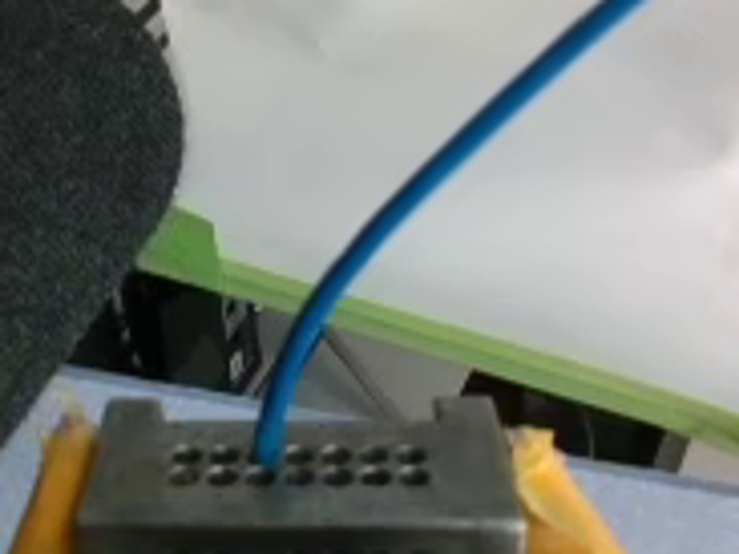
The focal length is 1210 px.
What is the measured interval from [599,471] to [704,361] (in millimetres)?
64

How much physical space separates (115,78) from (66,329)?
10.7 centimetres

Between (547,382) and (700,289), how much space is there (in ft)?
0.32

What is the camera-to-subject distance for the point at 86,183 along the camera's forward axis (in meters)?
0.48

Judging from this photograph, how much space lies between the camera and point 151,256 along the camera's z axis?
1.969ft

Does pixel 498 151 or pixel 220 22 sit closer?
pixel 498 151

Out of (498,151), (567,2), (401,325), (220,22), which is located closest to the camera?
(567,2)

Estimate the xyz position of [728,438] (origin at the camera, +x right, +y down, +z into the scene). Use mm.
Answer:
(143, 65, 498)

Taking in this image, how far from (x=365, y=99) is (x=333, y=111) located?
0.02 metres

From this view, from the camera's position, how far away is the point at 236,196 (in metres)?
0.54

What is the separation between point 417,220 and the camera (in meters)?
0.49

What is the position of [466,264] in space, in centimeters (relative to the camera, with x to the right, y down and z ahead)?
(3.9, -0.5, 49.8)

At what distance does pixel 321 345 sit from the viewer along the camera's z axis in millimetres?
1171

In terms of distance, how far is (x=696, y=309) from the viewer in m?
0.46

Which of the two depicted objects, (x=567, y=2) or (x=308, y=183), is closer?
(x=567, y=2)

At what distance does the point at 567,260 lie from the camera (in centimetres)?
46.8

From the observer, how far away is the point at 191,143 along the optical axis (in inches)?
21.13
